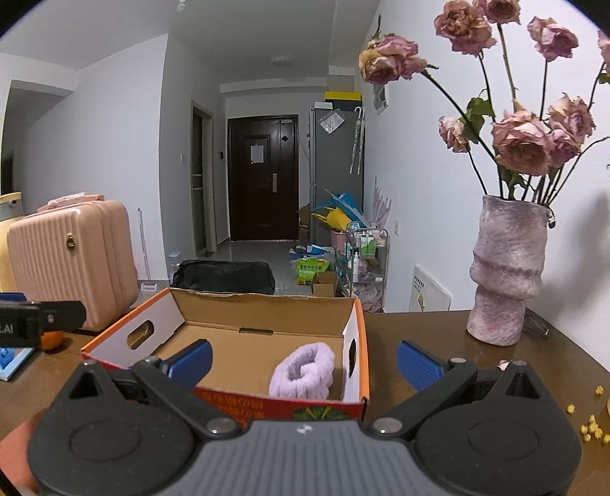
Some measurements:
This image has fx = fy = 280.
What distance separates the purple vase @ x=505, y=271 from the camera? 35 cm
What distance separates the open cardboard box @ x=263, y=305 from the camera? 45 cm
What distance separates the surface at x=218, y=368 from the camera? 37 cm
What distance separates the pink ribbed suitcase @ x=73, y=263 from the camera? 37 cm
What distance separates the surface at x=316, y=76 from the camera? 363 cm
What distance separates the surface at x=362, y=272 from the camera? 202 cm
